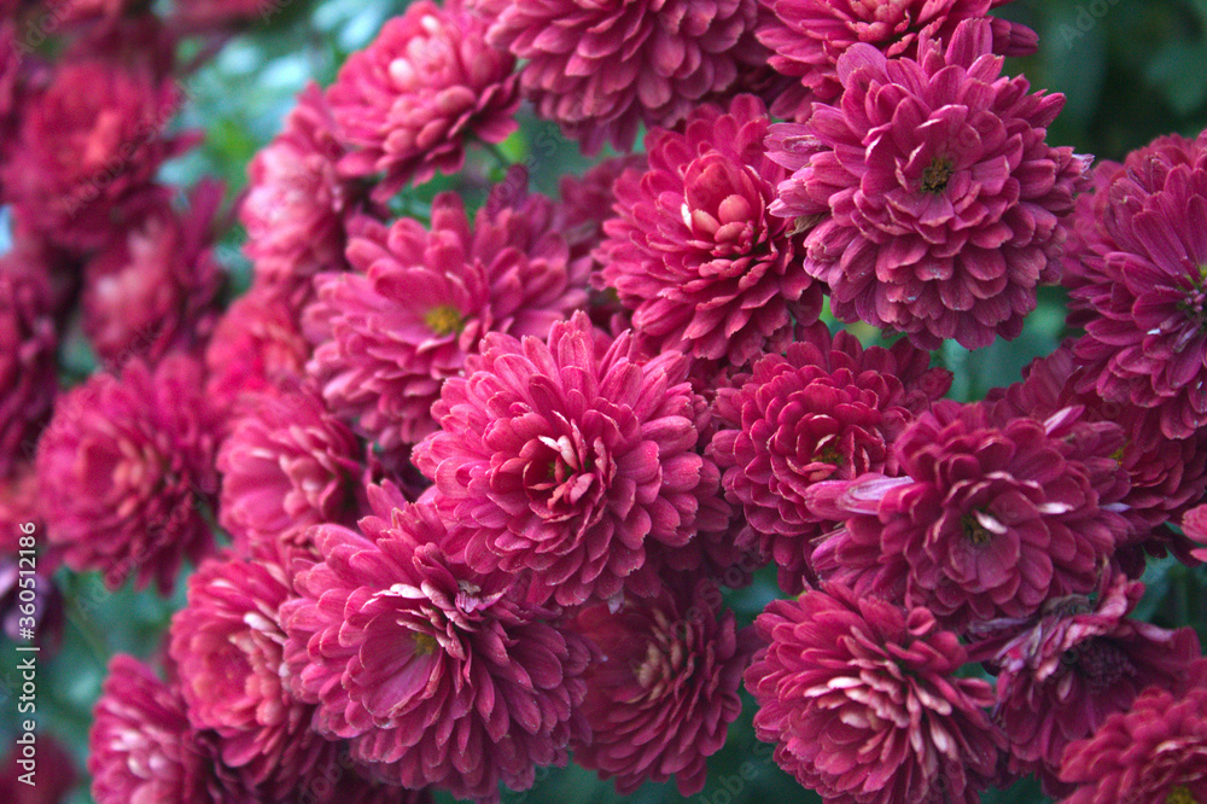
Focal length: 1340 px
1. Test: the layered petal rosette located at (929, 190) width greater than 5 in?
No
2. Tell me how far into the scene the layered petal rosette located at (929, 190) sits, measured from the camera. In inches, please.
9.9
